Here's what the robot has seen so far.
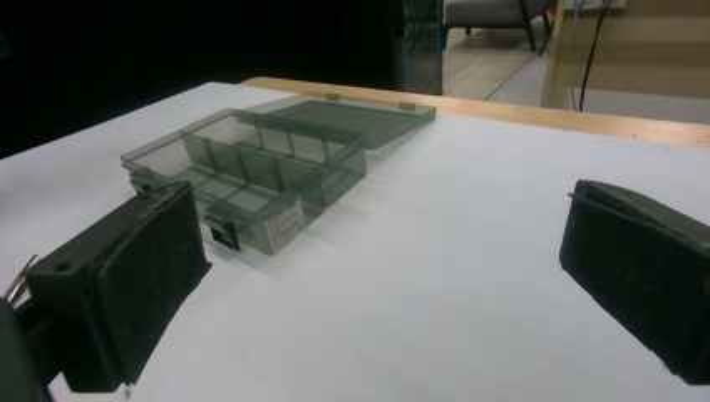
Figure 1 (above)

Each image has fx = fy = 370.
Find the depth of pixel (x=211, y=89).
about 25.8 in
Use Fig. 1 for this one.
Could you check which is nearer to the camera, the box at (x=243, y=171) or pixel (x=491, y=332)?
pixel (x=491, y=332)
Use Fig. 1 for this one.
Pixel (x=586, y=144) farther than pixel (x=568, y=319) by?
about 5.6 in
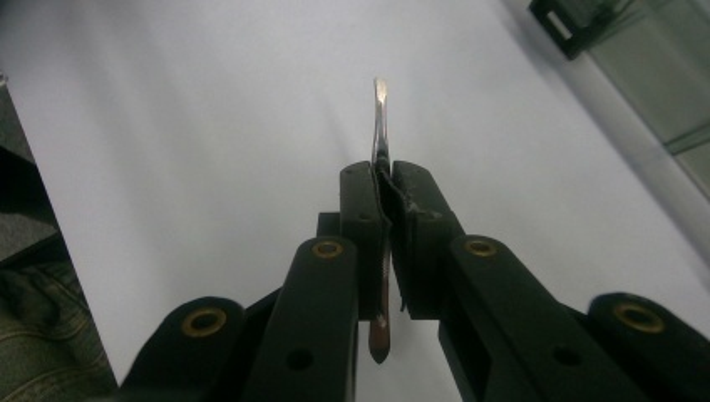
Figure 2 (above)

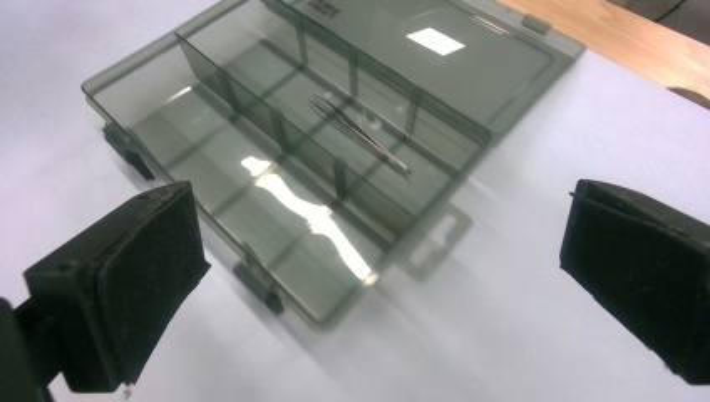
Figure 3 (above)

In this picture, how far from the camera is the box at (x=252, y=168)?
about 9.0 in
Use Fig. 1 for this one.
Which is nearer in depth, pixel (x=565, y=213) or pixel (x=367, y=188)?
pixel (x=565, y=213)
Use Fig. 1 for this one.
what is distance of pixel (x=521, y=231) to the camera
about 9.9 in
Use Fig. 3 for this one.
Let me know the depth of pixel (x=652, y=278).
about 2.7 in
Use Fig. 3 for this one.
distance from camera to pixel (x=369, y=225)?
about 8.2 in
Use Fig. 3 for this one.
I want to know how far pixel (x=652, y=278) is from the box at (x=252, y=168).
about 8.0 in
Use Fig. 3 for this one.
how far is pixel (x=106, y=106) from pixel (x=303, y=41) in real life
about 5.1 in
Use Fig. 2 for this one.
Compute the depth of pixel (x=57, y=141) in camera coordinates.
about 6.1 in
